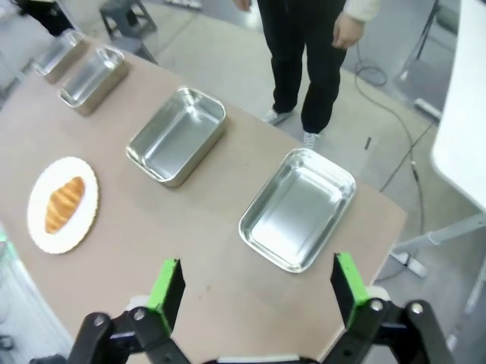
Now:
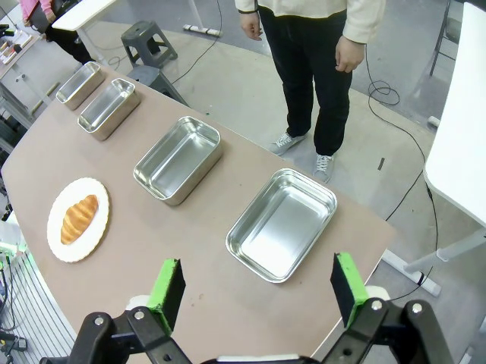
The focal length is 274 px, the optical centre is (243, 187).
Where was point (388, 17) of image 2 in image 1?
out of view
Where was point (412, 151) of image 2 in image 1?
[399, 132]
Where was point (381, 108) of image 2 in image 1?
[368, 88]
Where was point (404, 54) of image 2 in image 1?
[391, 36]
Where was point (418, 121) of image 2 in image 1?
[405, 103]
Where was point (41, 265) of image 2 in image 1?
[23, 256]
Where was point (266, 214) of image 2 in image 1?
[277, 196]
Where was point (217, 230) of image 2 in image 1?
[224, 214]
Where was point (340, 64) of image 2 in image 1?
[338, 41]
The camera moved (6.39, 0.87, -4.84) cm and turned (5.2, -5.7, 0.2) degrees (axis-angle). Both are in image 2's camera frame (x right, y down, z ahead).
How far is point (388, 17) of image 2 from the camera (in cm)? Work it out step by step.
In image 1: out of view, so can't triangulate
Depth ≈ 203.6 cm
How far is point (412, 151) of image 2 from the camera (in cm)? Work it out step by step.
In image 1: (399, 132)
Lens distortion: too large to triangulate
Depth ≈ 144.7 cm
